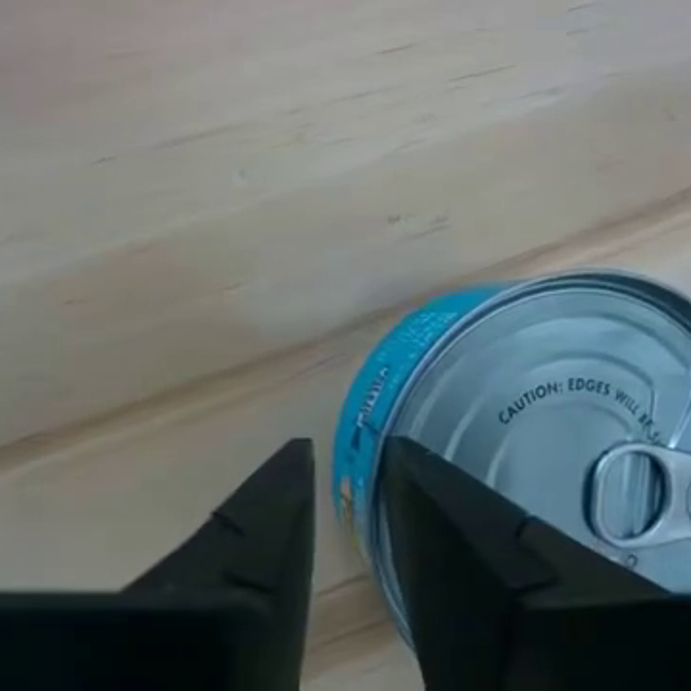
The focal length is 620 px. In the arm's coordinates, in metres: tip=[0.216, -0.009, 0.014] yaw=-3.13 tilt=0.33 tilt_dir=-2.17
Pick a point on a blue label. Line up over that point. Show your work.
Blue label: at (402, 373)
Going straight down, the gripper lands at: (333, 443)
Gap right in the picture ≈ 0.010 m
Gap up in the picture ≈ 0.015 m
Picture right, in the arm's axes = (cos(yaw), sin(yaw)) = (cos(-3.13), sin(-3.13)) = (-1.000, -0.012)
Picture up, in the arm's axes = (-sin(yaw), cos(yaw)) = (0.012, -1.000)
Move = gap right × picture right + gap up × picture up = 0.010 × (-1.000, -0.012) + 0.015 × (0.012, -1.000) = (-0.010, -0.015) m
Target = tip + move = (0.216, -0.009) + (-0.010, -0.015) = (0.206, -0.024) m
Length of the move = √((-0.010)² + (-0.015)²) = 0.018 m
Lined up before the move (within 0.02 m)? 0.018 < 0.02, so yes
